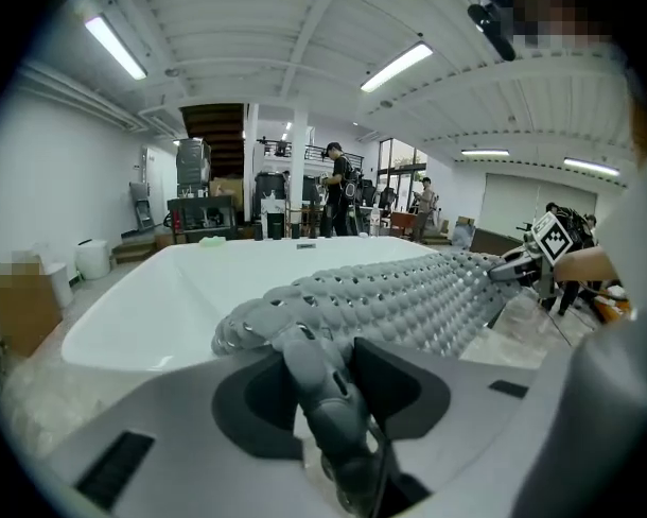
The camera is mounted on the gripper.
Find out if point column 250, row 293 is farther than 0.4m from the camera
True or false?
True.
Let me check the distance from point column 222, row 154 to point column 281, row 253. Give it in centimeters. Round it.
approx 397cm
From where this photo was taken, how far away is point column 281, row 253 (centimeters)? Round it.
It's roughly 81cm from the lens.
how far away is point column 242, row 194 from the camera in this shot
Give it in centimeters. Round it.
Roughly 259cm.
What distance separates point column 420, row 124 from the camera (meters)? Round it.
It's 2.54m away.
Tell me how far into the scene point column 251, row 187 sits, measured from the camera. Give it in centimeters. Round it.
Roughly 279cm.
